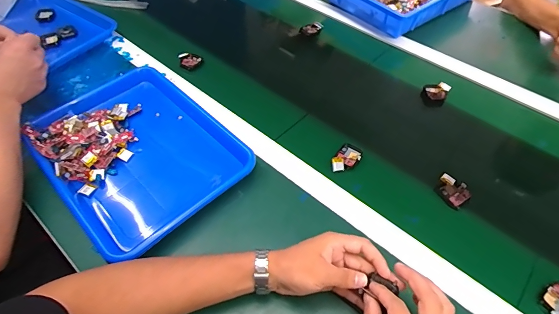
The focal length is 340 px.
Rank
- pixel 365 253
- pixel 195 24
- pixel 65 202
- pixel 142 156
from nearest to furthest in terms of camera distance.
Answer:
pixel 365 253
pixel 65 202
pixel 142 156
pixel 195 24

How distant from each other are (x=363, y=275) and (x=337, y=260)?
0.034m

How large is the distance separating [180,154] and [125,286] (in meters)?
0.238

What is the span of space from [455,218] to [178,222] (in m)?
0.432

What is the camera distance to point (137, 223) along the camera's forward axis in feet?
1.598

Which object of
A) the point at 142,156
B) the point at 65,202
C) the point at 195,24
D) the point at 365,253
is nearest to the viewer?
the point at 365,253

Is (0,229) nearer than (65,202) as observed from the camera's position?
Yes

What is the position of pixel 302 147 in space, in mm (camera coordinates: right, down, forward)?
(38, -17, 575)

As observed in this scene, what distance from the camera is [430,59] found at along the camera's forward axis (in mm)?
779

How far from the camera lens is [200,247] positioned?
484mm

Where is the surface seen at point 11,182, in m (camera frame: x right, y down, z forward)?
(-0.371, 0.035, 0.478)

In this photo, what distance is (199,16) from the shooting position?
136.2 centimetres

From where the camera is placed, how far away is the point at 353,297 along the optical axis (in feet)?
1.351

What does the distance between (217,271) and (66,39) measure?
659mm

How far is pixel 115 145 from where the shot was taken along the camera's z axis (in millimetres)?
553

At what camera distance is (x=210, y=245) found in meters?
0.490

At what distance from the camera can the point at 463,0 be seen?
85.0 cm

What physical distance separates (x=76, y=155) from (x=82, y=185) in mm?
53

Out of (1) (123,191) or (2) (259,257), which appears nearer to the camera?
(2) (259,257)

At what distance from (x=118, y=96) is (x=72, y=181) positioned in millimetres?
187

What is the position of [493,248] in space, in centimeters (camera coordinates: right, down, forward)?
(32.6, 14.0, 52.6)

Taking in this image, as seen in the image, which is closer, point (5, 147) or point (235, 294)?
point (235, 294)

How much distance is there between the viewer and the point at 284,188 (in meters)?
0.530
